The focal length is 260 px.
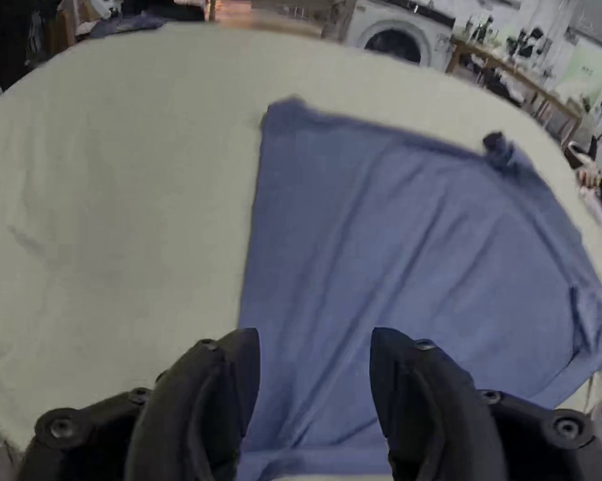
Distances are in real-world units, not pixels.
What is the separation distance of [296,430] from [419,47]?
1.714m

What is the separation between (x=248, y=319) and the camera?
0.671 feet

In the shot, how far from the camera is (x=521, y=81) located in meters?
1.124

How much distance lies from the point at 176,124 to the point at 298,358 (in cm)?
32.7

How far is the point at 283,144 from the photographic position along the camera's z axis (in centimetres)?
32.8

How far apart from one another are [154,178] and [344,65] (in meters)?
0.602

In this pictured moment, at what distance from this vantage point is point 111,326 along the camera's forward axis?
171 mm

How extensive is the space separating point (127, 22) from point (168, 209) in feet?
3.108

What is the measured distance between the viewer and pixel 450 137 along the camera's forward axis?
18.04 inches

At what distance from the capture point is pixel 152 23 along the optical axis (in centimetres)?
58.4

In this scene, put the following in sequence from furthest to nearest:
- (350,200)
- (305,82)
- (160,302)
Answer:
(305,82) > (350,200) > (160,302)

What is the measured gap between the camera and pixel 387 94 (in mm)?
519

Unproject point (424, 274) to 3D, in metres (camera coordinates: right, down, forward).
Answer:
(0.129, 0.038, 0.255)

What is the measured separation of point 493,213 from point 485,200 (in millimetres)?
28

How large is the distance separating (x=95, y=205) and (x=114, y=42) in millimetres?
702

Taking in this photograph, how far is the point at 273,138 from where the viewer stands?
13.02 inches

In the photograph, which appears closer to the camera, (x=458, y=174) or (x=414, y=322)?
(x=414, y=322)

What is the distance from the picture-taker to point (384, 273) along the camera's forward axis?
24.9cm

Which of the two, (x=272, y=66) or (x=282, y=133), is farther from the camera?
(x=272, y=66)

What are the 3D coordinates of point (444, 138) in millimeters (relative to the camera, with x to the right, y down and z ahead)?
(287, -198, 444)

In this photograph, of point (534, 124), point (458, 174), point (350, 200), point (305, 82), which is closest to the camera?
point (350, 200)

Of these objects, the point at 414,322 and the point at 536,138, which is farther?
the point at 536,138

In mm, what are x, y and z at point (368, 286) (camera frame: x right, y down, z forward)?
(63, 44, 239)
